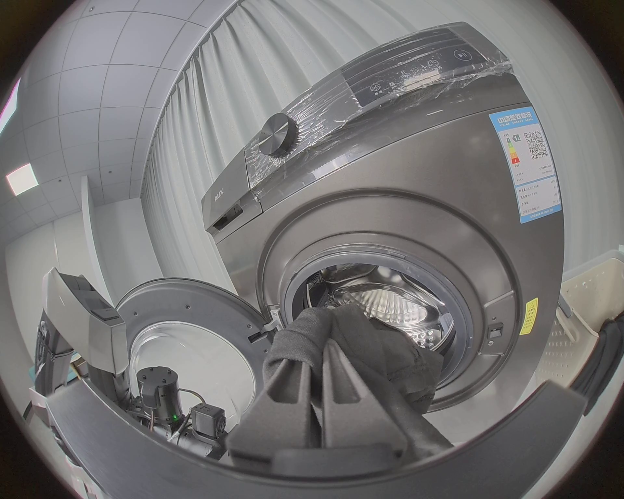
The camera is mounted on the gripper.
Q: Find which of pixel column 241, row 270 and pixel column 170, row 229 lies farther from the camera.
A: pixel column 170, row 229
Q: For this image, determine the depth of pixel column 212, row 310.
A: about 28.6 cm
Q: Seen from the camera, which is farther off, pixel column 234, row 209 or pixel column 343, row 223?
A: pixel column 234, row 209
